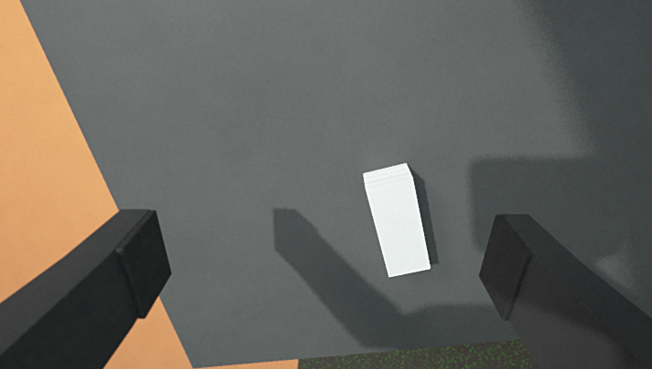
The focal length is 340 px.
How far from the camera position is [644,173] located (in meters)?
0.143

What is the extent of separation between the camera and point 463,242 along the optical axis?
0.163m

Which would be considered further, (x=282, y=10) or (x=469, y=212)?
(x=469, y=212)

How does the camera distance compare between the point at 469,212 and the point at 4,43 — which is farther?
the point at 4,43

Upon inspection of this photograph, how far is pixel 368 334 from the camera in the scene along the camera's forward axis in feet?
0.633

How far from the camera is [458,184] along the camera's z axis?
0.149m

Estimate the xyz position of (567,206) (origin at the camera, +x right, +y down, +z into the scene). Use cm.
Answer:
(11.0, 1.0, 15.2)

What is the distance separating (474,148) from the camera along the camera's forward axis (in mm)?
141

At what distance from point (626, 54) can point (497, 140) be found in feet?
0.176

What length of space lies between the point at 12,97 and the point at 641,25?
1434mm

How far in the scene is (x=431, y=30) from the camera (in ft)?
0.396

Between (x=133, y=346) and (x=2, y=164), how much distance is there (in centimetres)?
89.7

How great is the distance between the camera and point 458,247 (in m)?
0.164

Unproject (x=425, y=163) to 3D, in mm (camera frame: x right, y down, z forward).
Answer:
(43, -9, 145)

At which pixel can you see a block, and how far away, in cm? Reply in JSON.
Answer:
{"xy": [397, 220], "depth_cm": 14.1}

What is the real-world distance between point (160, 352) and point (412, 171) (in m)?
1.779

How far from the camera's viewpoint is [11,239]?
1309 mm

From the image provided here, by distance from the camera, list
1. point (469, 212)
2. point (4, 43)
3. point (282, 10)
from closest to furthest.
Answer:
point (282, 10)
point (469, 212)
point (4, 43)
